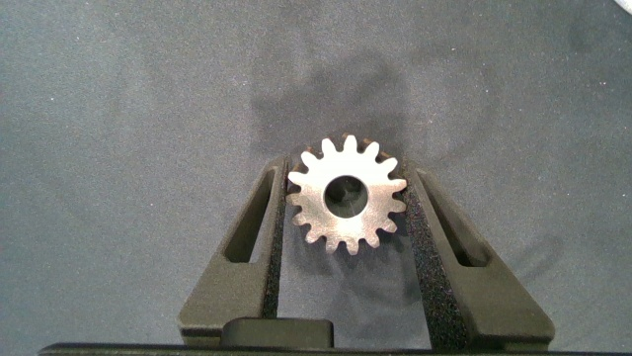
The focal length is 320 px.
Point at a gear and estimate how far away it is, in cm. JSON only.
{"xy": [346, 201], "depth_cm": 12.8}
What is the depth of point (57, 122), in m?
0.133
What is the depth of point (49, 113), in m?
0.133
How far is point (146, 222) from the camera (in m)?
0.143
